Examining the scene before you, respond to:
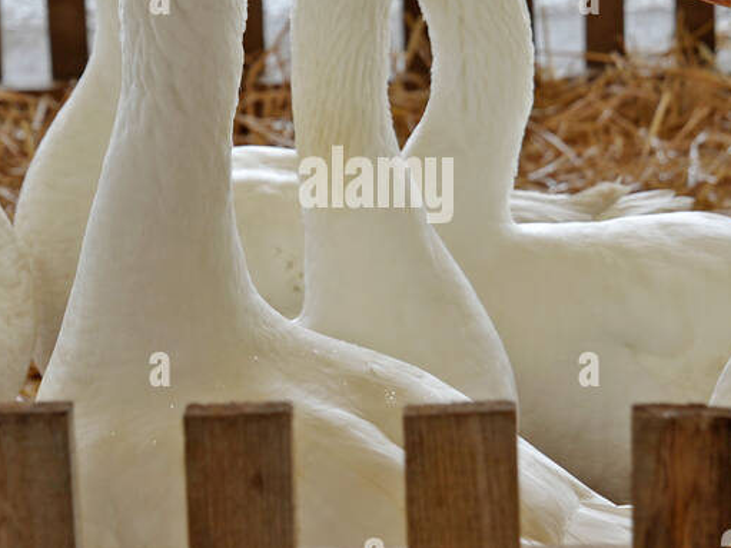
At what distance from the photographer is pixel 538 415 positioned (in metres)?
3.74

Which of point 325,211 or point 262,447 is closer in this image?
point 262,447

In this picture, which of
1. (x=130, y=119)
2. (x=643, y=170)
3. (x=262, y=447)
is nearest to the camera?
(x=262, y=447)

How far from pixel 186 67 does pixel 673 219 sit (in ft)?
4.23

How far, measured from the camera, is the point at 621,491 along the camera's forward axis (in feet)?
12.4

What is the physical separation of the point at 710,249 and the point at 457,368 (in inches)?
26.6

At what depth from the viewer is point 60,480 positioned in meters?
2.11

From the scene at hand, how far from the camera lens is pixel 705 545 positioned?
2.06 meters

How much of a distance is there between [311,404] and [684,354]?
1.10m

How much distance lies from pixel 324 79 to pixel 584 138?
259cm

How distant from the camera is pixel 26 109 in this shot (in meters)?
6.24

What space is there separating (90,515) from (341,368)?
44cm

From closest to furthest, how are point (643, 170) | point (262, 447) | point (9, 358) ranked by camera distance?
point (262, 447)
point (9, 358)
point (643, 170)

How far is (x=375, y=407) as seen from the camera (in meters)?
2.87

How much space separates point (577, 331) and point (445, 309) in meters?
0.44

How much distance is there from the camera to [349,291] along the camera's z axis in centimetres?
332

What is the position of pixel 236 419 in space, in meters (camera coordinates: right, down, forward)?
(-0.13, 0.15, 2.09)

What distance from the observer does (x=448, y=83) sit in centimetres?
393

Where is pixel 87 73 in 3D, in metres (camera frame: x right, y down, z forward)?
(-0.59, -0.43, 4.30)

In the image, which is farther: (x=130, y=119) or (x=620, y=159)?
(x=620, y=159)

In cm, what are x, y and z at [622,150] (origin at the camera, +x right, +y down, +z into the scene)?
(73, -35, 572)

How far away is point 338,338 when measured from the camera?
3332 millimetres

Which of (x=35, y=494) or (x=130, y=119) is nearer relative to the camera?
(x=35, y=494)
